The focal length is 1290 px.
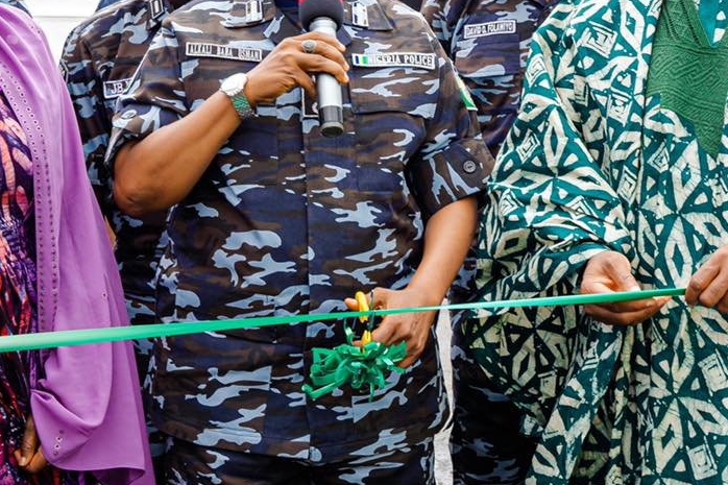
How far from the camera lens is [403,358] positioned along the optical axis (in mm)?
2604

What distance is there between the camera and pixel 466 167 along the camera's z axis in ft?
9.01

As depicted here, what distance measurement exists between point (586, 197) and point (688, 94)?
0.28m

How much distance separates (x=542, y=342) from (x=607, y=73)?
58 cm

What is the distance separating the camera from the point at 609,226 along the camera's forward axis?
98.1 inches

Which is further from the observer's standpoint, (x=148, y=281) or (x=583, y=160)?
(x=148, y=281)

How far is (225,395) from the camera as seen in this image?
2.63 metres

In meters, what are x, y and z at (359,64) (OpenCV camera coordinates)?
(-0.01, -0.37, 2.66)

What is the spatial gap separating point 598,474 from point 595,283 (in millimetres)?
455

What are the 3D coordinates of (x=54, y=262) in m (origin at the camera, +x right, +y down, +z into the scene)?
(-0.59, 0.04, 2.46)

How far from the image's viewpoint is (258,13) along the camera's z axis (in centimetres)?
270

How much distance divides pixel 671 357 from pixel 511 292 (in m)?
0.35

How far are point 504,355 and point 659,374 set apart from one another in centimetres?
38

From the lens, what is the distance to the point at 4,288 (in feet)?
7.91

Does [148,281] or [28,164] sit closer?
[28,164]

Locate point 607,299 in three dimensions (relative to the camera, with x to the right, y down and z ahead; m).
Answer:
(0.44, 0.10, 2.34)

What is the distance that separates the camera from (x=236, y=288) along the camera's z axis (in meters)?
2.62

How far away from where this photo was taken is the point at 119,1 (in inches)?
140

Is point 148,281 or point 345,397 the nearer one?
point 345,397

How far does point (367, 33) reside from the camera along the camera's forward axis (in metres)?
2.71

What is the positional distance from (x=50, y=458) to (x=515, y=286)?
97 cm
